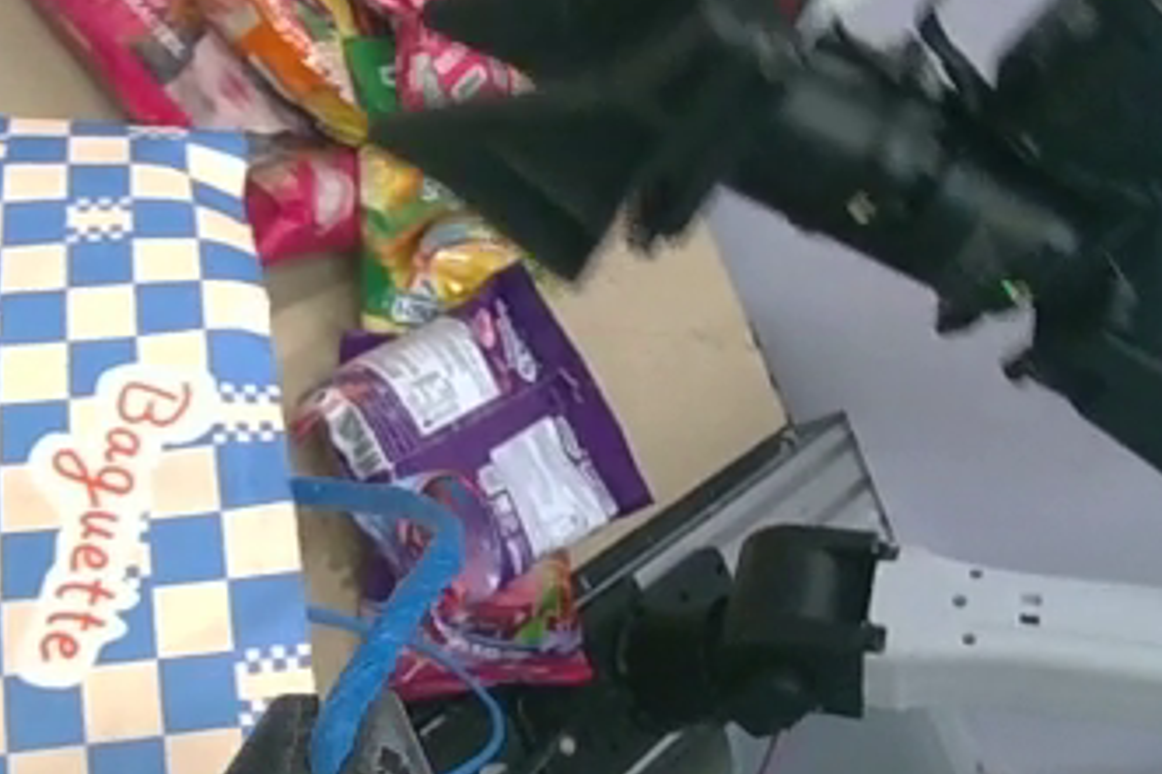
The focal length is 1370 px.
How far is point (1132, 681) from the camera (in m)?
0.556
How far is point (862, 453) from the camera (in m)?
0.931
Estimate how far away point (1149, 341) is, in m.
0.389
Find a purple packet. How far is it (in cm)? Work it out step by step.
Pixel: (477, 408)
Edges: (408, 335), (538, 563)
Apparent size = √((538 - 408)² + (563 - 335)²) = 262 px
Physical size ≈ 11.8 cm
Distance from the camera = focal length × physical size / apparent size = 1370 × 11.8 / 262 = 61.7 cm
